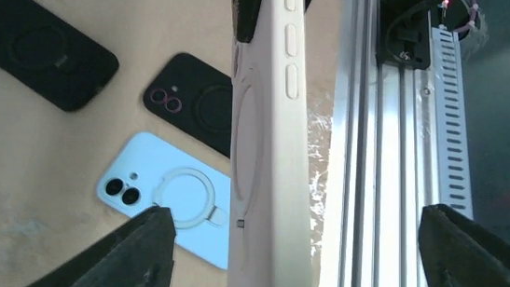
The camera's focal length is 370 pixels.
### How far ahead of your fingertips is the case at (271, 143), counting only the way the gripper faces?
1.8 cm

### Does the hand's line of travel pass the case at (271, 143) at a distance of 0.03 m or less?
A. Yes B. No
A

